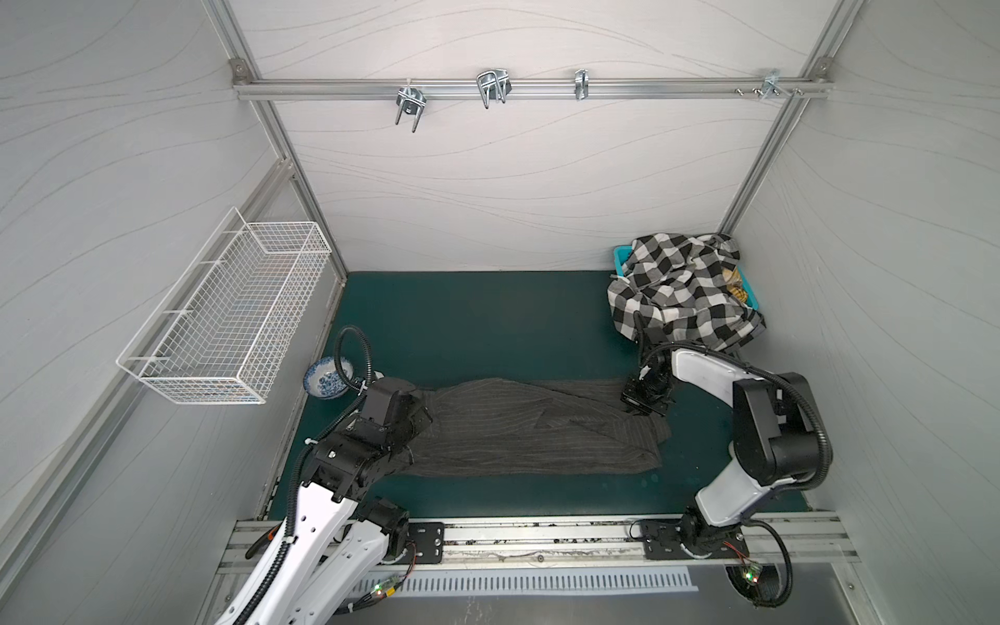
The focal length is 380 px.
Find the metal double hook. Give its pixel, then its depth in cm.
(494, 86), 79.1 cm
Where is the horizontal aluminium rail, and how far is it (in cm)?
(244, 88), 79.2 cm
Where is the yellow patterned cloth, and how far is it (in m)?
(730, 276), 1.082 m
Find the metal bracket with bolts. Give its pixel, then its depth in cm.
(769, 85), 79.1 cm
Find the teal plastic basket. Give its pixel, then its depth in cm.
(621, 254), 116.8 cm
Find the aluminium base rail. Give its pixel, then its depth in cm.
(546, 543), 76.3 cm
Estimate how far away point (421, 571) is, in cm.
73.0
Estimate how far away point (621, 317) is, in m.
1.045
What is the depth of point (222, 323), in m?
0.705
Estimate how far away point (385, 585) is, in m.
0.693
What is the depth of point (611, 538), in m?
0.769
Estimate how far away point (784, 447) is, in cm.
47.6
